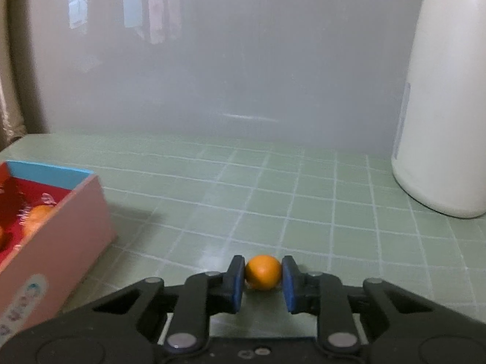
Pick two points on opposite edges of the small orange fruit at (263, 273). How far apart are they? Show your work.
Real size: about 1.9 cm
Edge pixels: (263, 254), (263, 291)
Apparent size = 291 - 254 = 37 px
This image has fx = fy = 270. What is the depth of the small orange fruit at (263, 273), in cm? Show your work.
Depth = focal length * real size / apparent size = 270 * 1.9 / 37 = 13.9 cm
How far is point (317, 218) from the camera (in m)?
0.213
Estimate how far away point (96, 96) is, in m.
0.391
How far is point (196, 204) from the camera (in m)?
0.229
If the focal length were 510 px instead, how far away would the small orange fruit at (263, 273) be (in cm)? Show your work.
Depth = focal length * real size / apparent size = 510 * 1.9 / 37 = 26.2 cm
